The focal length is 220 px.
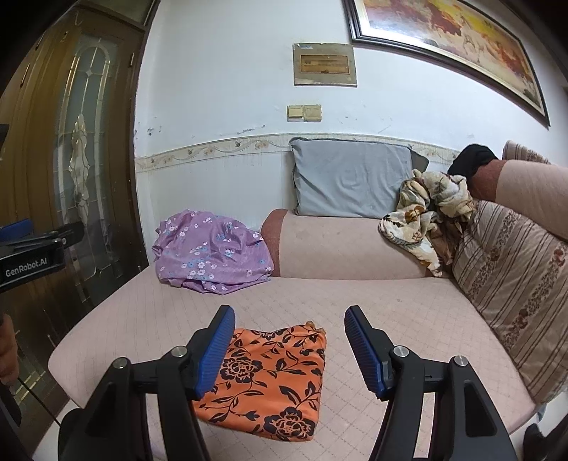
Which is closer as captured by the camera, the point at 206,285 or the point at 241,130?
the point at 206,285

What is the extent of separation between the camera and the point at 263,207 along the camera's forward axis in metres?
1.12

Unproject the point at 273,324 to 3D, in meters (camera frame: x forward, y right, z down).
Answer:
(0.569, -0.038, 0.203)

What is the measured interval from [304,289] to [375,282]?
10.87 inches

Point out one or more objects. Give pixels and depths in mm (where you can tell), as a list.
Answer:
- striped cushion (511, 283)
- sofa seat (408, 319): 554 mm

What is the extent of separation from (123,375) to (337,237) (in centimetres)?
84.4

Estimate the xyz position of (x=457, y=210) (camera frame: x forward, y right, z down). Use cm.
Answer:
(64.8, 65.7, -15.3)

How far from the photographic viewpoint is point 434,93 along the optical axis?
2.523 ft

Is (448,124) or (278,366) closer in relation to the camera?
(278,366)

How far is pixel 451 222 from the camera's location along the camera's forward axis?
703mm

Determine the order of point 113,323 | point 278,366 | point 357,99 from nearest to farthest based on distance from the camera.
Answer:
point 278,366
point 113,323
point 357,99

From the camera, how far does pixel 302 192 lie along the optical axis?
94.4 centimetres

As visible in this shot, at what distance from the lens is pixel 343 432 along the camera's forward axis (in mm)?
263

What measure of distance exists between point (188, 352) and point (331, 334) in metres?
0.52

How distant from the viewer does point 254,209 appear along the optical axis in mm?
1128

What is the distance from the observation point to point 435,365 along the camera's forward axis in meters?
0.07

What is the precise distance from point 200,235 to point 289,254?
1.323 ft

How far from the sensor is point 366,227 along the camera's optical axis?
86.3 centimetres
